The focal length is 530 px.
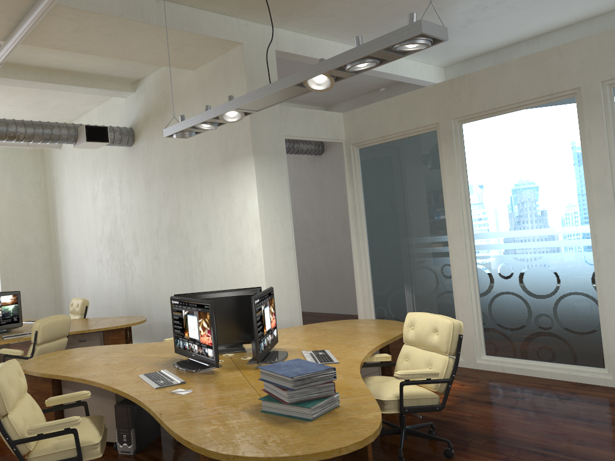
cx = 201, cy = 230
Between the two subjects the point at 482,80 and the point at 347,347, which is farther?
the point at 482,80

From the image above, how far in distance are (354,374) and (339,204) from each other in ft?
26.2

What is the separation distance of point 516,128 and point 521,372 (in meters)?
2.67

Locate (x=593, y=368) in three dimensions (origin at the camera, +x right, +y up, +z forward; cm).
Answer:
(392, -138, 532)

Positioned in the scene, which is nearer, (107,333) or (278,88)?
(278,88)

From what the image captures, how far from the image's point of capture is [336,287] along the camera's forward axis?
11.5m

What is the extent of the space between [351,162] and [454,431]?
4.03 metres

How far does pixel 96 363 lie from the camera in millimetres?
4803

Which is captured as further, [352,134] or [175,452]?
[352,134]

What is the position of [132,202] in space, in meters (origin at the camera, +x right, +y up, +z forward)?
(-1.15, 0.47, 8.91)

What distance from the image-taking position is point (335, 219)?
11391 millimetres

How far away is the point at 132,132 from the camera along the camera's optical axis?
8727 mm

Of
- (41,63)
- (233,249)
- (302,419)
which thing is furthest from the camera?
(41,63)

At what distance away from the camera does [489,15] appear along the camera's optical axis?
280 inches

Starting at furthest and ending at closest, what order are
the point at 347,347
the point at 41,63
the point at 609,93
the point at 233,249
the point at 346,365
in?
the point at 41,63, the point at 233,249, the point at 609,93, the point at 347,347, the point at 346,365

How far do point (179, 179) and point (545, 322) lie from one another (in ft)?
15.8

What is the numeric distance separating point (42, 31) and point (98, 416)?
13.1 feet

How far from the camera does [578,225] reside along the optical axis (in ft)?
17.7

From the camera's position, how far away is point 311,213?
11.9 meters

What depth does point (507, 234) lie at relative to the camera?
19.5 feet

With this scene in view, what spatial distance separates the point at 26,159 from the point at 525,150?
31.4 ft

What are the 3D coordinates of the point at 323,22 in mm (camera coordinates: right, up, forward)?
(1573, 2676, 6849)

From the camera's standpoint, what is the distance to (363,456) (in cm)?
278
